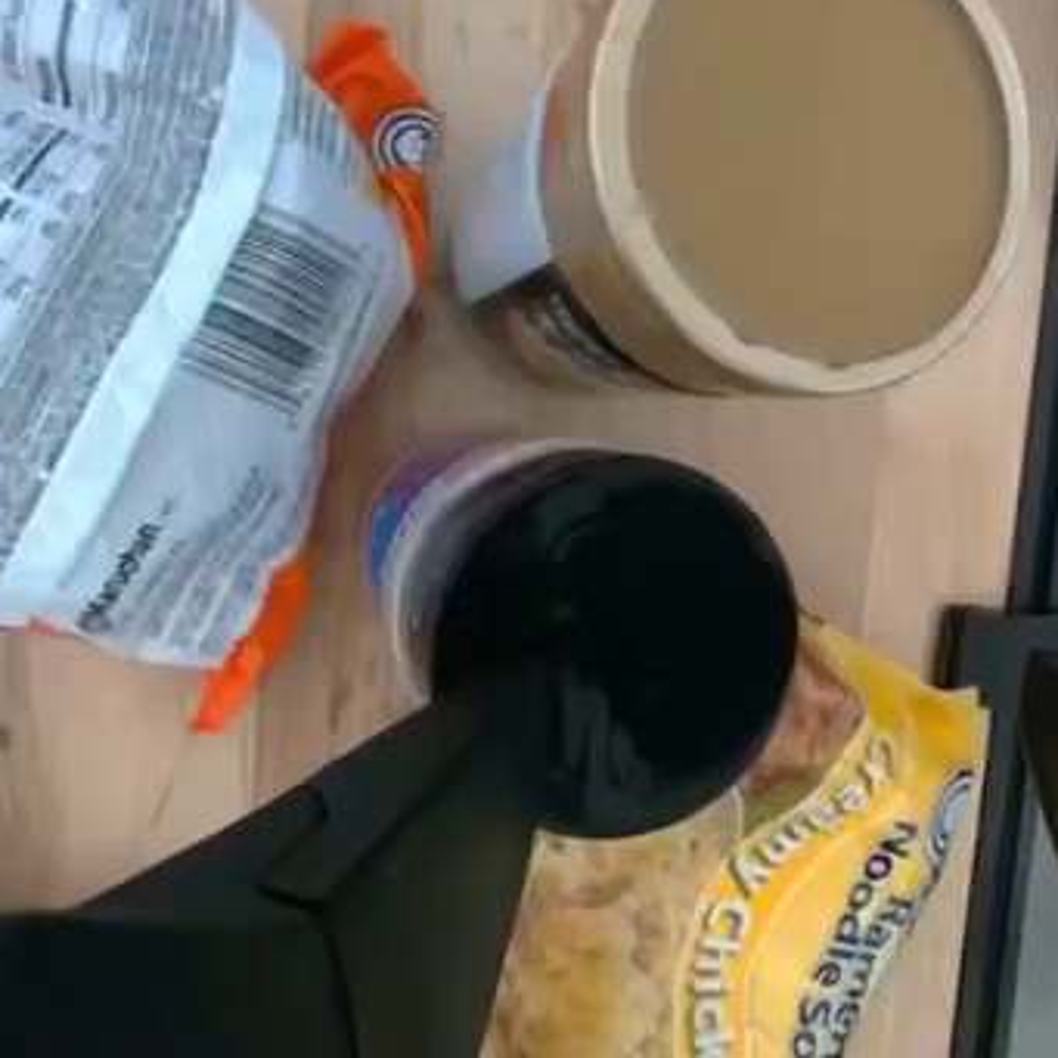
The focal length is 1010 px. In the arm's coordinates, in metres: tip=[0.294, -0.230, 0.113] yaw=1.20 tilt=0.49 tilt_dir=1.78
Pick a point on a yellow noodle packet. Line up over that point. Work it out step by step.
Yellow noodle packet: pixel (798, 898)
Spot straight below the gripper: (738, 669)
Gap right in the image ~ 0.044 m
Gap up in the image ~ -0.064 m
Image right, in the arm's axes = (cos(yaw), sin(yaw)) = (cos(1.20), sin(1.20)) = (0.362, 0.932)
Image up, in the arm's axes = (-sin(yaw), cos(yaw)) = (-0.932, 0.362)
Move = gap right * image right + gap up * image up = 0.044 * (0.362, 0.932) + (-0.064) * (-0.932, 0.362) = (0.076, 0.018) m
Target = tip + move = (0.294, -0.230) + (0.076, 0.018) = (0.370, -0.212) m
Length of the move = sqrt(0.076**2 + 0.018**2) = 0.078 m
Lined up already (within 0.02 m)? 0.078 >= 0.02, so no
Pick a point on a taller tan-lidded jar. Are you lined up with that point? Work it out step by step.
Taller tan-lidded jar: pixel (743, 215)
Spot straight below the gripper: (738, 669)
Gap right in the image ~ -0.003 m
Gap up in the image ~ 0.049 m
Image right, in the arm's axes = (cos(yaw), sin(yaw)) = (cos(1.20), sin(1.20)) = (0.362, 0.932)
Image up, in the arm's axes = (-sin(yaw), cos(yaw)) = (-0.932, 0.362)
Move = gap right * image right + gap up * image up = -0.003 * (0.362, 0.932) + 0.049 * (-0.932, 0.362) = (-0.047, 0.015) m
Target = tip + move = (0.294, -0.230) + (-0.047, 0.015) = (0.247, -0.215) m
Length of the move = sqrt((-0.047)**2 + 0.015**2) = 0.049 m
Lined up (within 0.02 m)? 0.049 >= 0.02, so no
